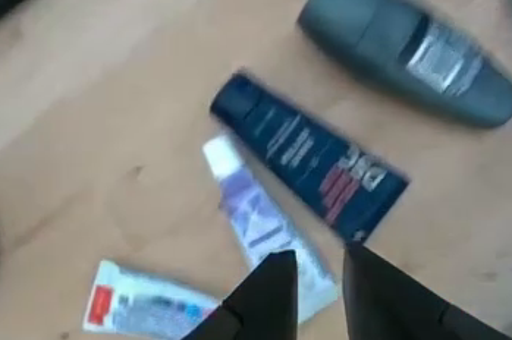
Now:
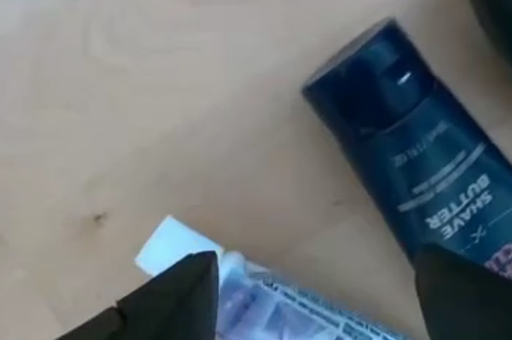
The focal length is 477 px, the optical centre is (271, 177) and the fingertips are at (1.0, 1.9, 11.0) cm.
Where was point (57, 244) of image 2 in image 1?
[118, 186]
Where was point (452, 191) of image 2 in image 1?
[288, 142]
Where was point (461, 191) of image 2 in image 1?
[293, 141]
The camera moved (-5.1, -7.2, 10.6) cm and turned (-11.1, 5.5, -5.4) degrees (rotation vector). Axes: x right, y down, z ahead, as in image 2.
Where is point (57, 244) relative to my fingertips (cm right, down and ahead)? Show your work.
In image 1: (118, 186)
Lens distortion: small
Without the rotation = (118, 186) rotated by (11.1, -5.5, 5.4) degrees = (67, 74)
Disparity in y = 74 - 244 = -170 px
Pixels from centre = 74 - 177 = -103 px
Depth = (focal length * move down - pixels from centre * move ahead) / disparity = (477 * (-7.2) - (-103) * 10.6) / (-170) = (-3434.4 - (-1091.8)) / (-170) = -2342.6 / (-170) = 13.8 cm
Right of the camera = (x - centre x) * depth / focal length = (57 - 271) * 13.8 / 477 = -6.2 cm
Down from the camera = (y - centre y) * depth / focal length = (244 - 177) * 13.8 / 477 = 1.9 cm
From the fingertips = (right, down, depth) - fingertips = (-6.2, 1.9, 13.8) - (1.0, 1.9, 11.0) = (-7.2, 0.0, 2.8) cm
Between the fingers? no
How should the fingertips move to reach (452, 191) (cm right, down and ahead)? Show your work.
In image 1: (288, 142)
Lens distortion: small
Without the rotation = (288, 142) rotated by (11.1, -5.5, 5.4) degrees = (250, 46)
Disparity in x = 250 - 452 = -202 px
Pixels from centre = 250 - 271 = -21 px
Depth = (focal length * move right - pixels from centre * move ahead) / disparity = (477 * (-5.1) - (-21) * 10.6) / (-202) = (-2432.7 - (-222.6)) / (-202) = -2210.1 / (-202) = 10.9 cm
Right of the camera = (x - centre x) * depth / focal length = (452 - 271) * 10.9 / 477 = 4.1 cm
Down from the camera = (y - centre y) * depth / focal length = (191 - 177) * 10.9 / 477 = 0.3 cm
From the fingertips = (right, down, depth) - fingertips = (4.1, 0.3, 10.9) - (1.0, 1.9, 11.0) = (3.1, -1.6, -0.1) cm
Between the fingers? maybe
